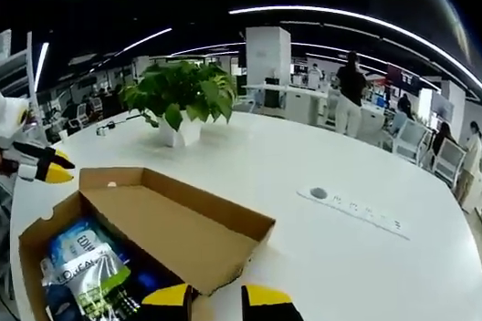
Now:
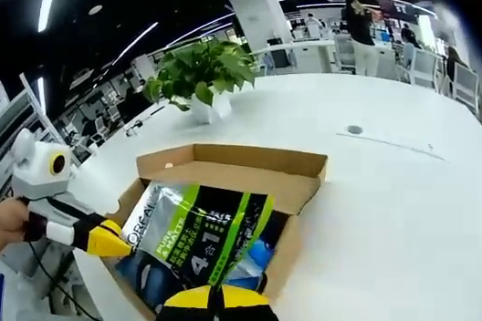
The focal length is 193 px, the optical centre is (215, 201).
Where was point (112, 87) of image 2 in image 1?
[107, 77]
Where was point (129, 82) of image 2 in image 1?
[123, 78]
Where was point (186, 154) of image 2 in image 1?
[134, 177]
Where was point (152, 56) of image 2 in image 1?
[154, 60]
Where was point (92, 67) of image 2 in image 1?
[96, 51]
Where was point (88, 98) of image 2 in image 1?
[81, 79]
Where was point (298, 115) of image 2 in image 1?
[264, 163]
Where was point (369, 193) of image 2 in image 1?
[313, 268]
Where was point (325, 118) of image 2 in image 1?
[291, 173]
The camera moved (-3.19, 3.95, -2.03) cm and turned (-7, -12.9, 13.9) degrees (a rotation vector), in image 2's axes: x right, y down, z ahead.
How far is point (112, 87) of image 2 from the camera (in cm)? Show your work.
Match in image 1: (107, 77)
Lens distortion: too large to triangulate
Depth by eye ≈ 469.9 cm
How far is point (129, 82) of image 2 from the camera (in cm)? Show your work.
Match in image 1: (123, 78)
Lens distortion: too large to triangulate
Depth by eye ≈ 490.8 cm
